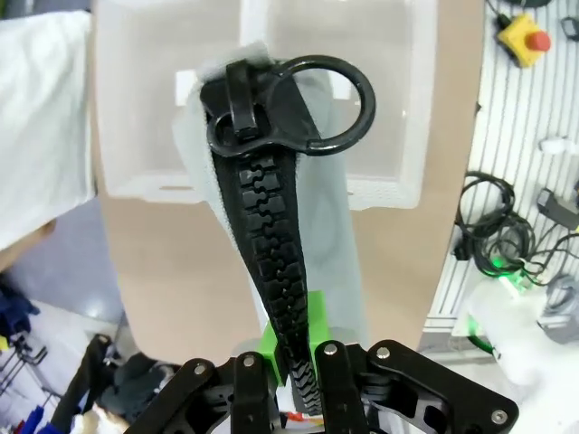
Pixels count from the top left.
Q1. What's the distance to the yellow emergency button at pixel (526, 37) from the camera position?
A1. approx. 38.7cm

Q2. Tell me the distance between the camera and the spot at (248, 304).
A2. approx. 56.6cm

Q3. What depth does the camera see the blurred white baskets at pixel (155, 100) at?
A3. approx. 43.6cm

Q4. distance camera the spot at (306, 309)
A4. approx. 12.0cm

